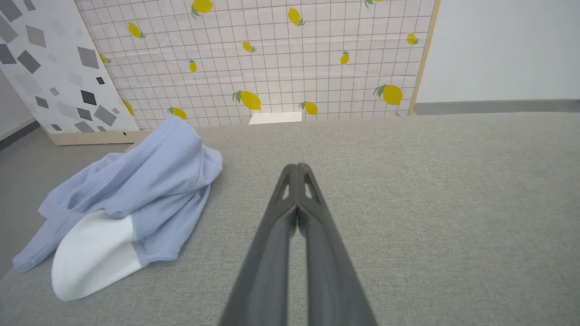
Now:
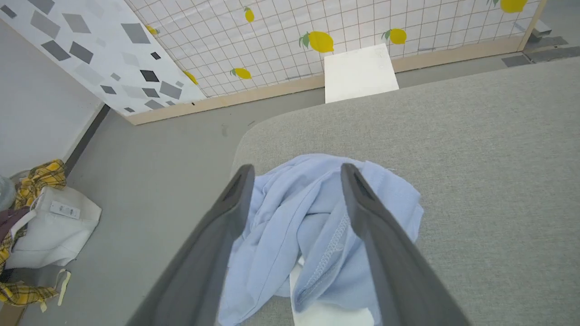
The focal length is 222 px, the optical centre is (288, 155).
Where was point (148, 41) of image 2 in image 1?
[97, 67]
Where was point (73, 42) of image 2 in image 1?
[25, 51]
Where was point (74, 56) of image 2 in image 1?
[21, 63]
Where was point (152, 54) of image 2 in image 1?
[97, 78]
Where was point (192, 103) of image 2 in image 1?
[123, 133]
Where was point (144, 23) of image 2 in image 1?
[99, 51]
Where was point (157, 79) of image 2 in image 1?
[94, 102]
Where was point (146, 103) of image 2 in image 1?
[76, 124]
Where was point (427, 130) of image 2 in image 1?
[272, 139]
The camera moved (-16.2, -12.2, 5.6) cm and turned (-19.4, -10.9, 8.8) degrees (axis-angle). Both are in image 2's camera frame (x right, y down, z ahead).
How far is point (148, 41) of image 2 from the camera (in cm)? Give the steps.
Same point in image 1: (97, 67)
Lens distortion: too large to triangulate
Depth ~ 79.6 cm
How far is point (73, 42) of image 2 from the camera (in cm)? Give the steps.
Same point in image 1: (25, 51)
Lens distortion: too large to triangulate
Depth ~ 80.1 cm
